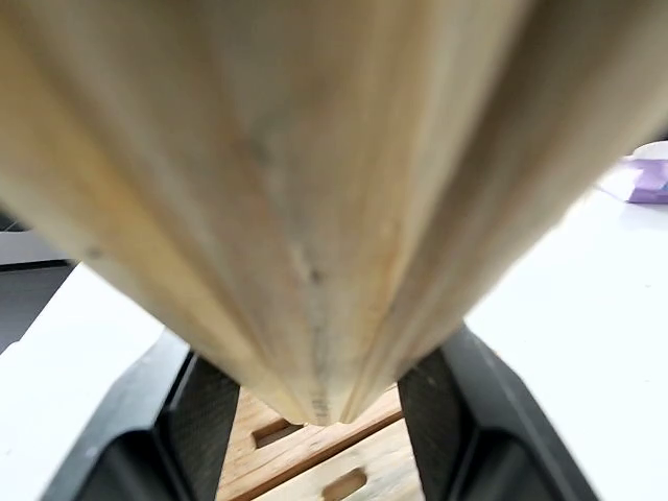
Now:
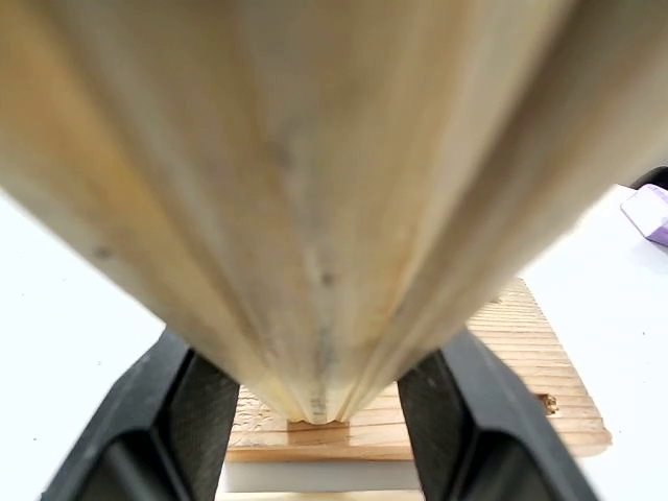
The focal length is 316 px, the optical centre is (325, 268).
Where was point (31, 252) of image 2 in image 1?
[94, 359]
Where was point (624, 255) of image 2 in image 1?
[610, 227]
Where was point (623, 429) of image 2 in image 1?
[649, 379]
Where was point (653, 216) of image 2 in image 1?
[628, 185]
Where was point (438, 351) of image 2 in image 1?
on the gripper
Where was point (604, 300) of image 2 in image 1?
[599, 270]
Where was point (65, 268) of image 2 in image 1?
[121, 364]
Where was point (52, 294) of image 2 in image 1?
hidden
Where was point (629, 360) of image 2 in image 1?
[639, 317]
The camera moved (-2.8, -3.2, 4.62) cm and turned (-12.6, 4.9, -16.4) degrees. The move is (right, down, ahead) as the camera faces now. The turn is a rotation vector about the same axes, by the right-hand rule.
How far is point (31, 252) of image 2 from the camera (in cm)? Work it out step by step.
In image 1: (94, 359)
Lens distortion: small
With the camera's turn undone = (94, 359) rotated by (12.6, -4.9, 16.4) degrees = (47, 216)
Shift in y = 216 - 252 = -36 px
Pixels from centre = 216 - 268 = -52 px
Depth = (focal length * move down - pixels from centre * move ahead) / shift = (316 * (-3.2) - (-52) * 4.62) / (-36) = (-1011.2 - (-240.24)) / (-36) = -770.96 / (-36) = 21.4 cm
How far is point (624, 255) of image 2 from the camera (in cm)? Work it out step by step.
In image 1: (610, 227)
Lens distortion: small
With the camera's turn undone = (610, 227) rotated by (12.6, -4.9, 16.4) degrees = (580, 237)
Shift in x = 580 - 624 = -44 px
Pixels from centre = 580 - 325 = 255 px
Depth = (focal length * move right - pixels from centre * move ahead) / shift = (316 * (-2.8) - 255 * 4.62) / (-44) = (-884.8 - 1178.1) / (-44) = -2062.9 / (-44) = 46.9 cm
